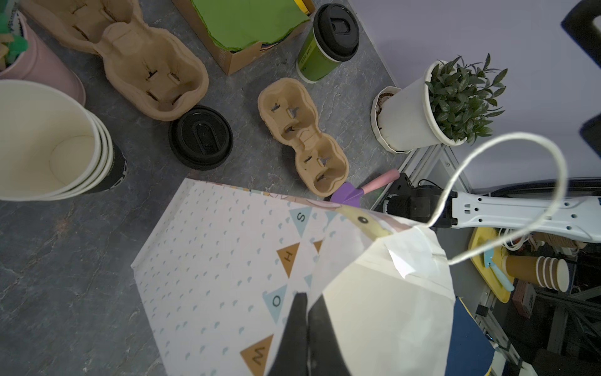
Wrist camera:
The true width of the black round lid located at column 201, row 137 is 8.7 centimeters.
